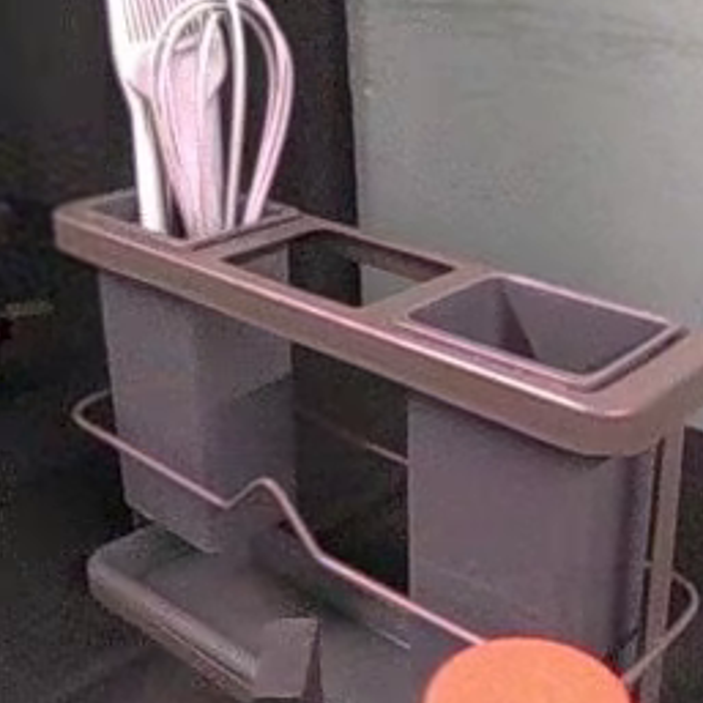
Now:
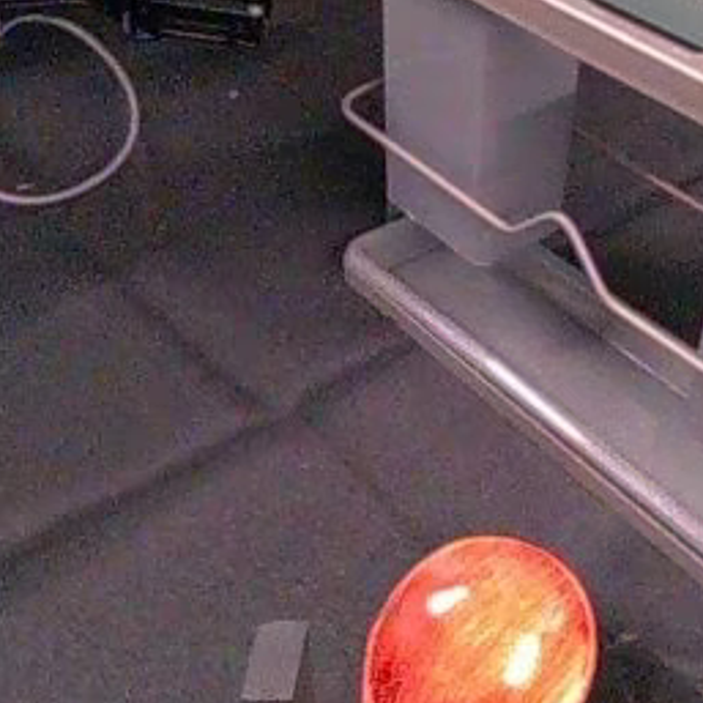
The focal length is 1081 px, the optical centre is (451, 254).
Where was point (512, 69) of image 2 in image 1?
[224, 355]
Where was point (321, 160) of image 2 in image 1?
[76, 482]
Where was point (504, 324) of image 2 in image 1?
[251, 616]
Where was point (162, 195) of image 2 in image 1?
out of view
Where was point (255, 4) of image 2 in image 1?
out of view
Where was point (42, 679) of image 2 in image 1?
out of view
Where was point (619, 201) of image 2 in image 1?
[372, 489]
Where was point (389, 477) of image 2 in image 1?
out of view
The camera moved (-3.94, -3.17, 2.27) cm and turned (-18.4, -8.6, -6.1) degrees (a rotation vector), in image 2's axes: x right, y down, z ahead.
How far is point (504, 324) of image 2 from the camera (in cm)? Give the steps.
Same point in image 1: (251, 616)
Lens distortion: small
Without the rotation = (251, 616) rotated by (18.4, 8.6, 6.1) degrees = (405, 240)
Parallax in x = 405 - 504 = -99 px
Pixels from centre = 405 - 451 = -46 px
Depth = (focal length × move right - pixels from centre × move ahead) / parallax = (1081 × (-3.94) - (-46) × 2.27) / (-99) = (-4259.14 - (-104.42)) / (-99) = -4154.72 / (-99) = 42.0 cm
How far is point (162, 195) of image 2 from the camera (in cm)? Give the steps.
Same point in image 1: out of view, so can't triangulate
Estimated depth ≈ 48.5 cm
